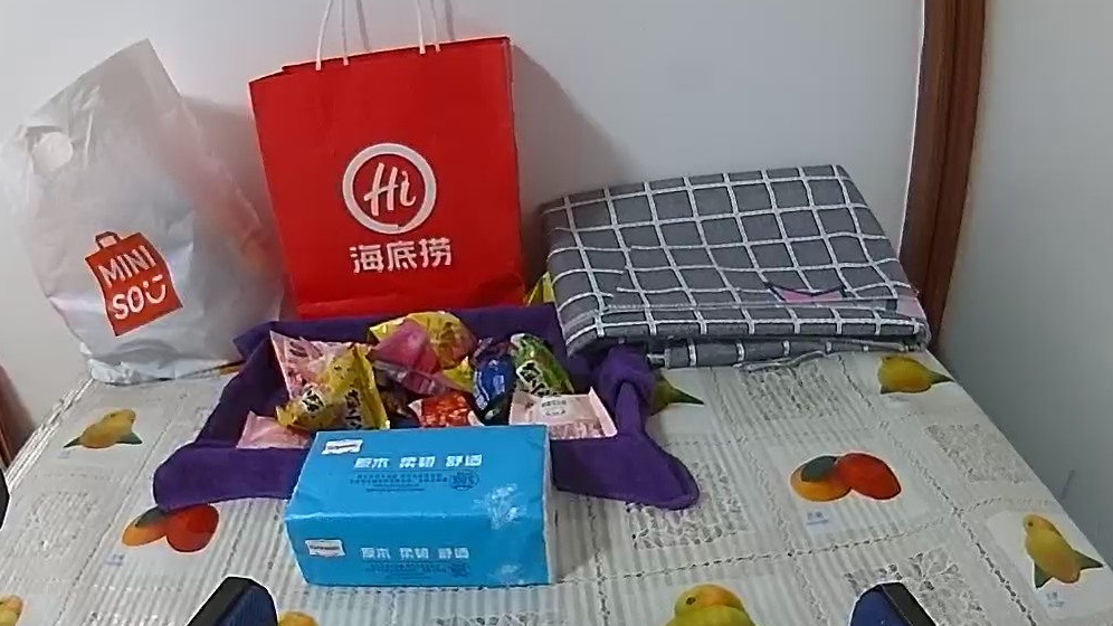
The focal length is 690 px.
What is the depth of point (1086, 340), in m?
0.501
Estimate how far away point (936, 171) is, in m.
0.675
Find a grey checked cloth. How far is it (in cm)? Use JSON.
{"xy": [771, 266], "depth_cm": 64.1}
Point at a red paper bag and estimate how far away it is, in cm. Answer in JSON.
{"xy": [392, 174], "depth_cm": 56.7}
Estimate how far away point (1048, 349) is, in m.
0.562
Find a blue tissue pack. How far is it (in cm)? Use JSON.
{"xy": [386, 508], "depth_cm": 37.4}
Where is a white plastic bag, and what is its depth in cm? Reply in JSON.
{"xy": [144, 245], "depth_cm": 53.7}
